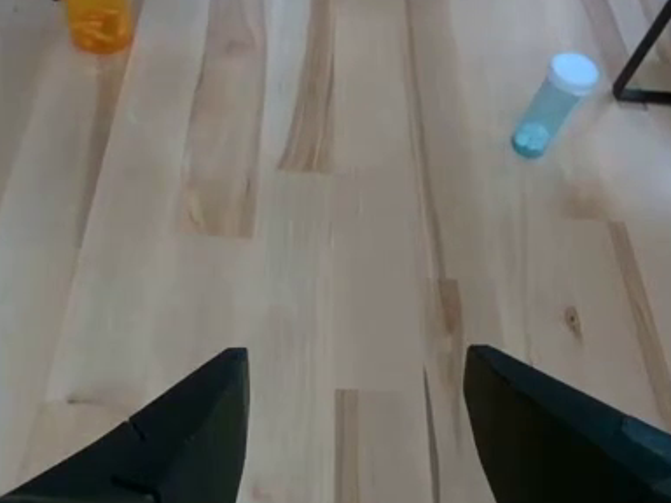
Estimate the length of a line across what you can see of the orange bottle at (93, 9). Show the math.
Actual size ~ 3.8 cm
Edges: (69, 16), (129, 0)
Size in pixels = sqrt((129 - 69)**2 + (16 - 0)**2) = 62 px
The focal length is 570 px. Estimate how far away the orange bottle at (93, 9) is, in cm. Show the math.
Depth = focal length * actual size / size in pixels = 570 * 3.8 / 62 = 34.9 cm
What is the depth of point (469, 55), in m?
0.396
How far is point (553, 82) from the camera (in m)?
0.310
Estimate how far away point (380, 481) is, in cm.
25.1
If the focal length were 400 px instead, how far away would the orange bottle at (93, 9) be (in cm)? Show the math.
Depth = focal length * actual size / size in pixels = 400 * 3.8 / 62 = 24.5 cm
